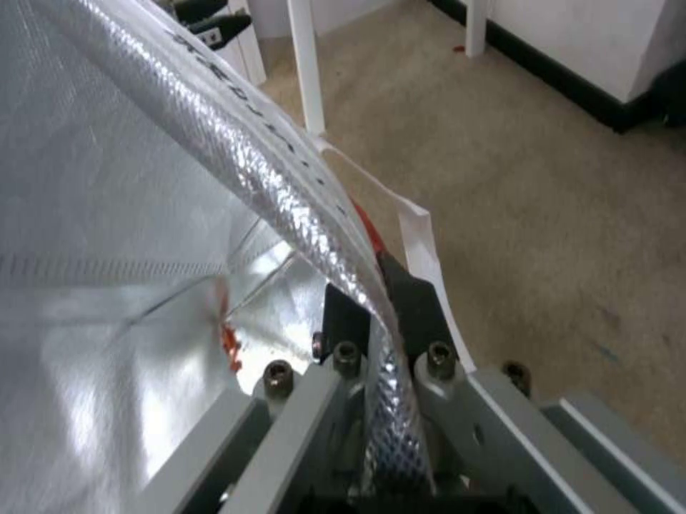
From the lens, pixel (639, 258) is about 0.610 m away.
Seen from the camera, pixel (491, 311) lies at a depth of 0.602 m.
Along the camera's viewing axis, pixel (483, 438) is 0.079 m out.
The Euclidean distance from pixel (274, 66) to pixel (483, 438) measures 1.282 m.
The estimated depth of pixel (274, 66) from the camera is 1.208 m.
The camera sees pixel (495, 91) at a depth of 0.917 m.
